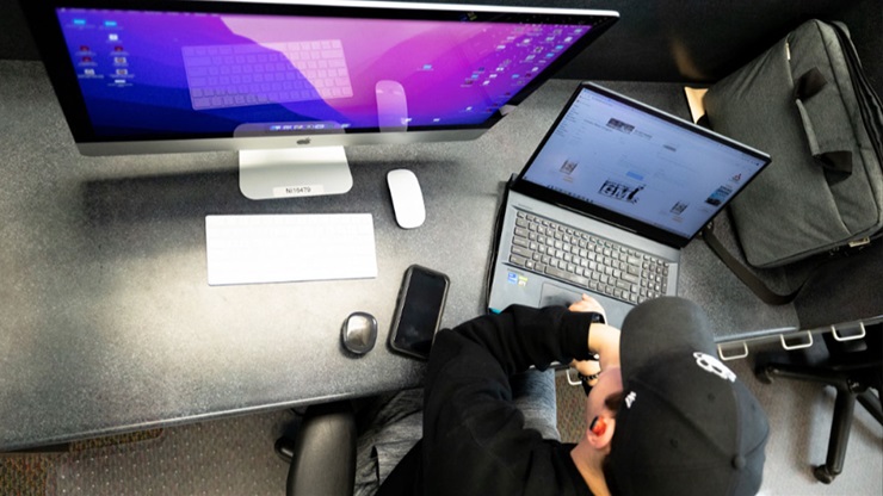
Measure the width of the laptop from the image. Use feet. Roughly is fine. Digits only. 1
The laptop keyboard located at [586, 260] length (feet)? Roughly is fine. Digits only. 1
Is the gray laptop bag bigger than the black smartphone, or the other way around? gray laptop bag
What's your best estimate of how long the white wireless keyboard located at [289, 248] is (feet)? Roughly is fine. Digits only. 1
